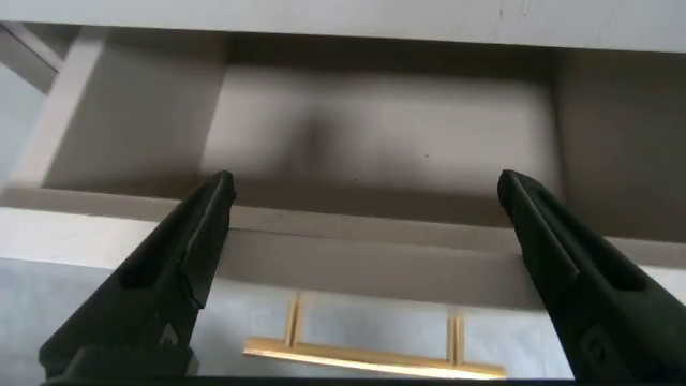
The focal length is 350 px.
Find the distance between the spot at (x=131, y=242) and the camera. 14.4 centimetres.
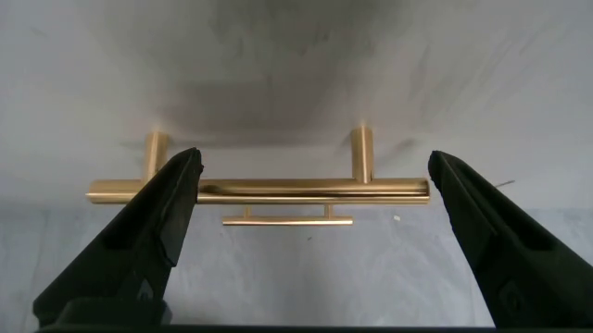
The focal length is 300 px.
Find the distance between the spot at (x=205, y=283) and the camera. 50.4 centimetres.
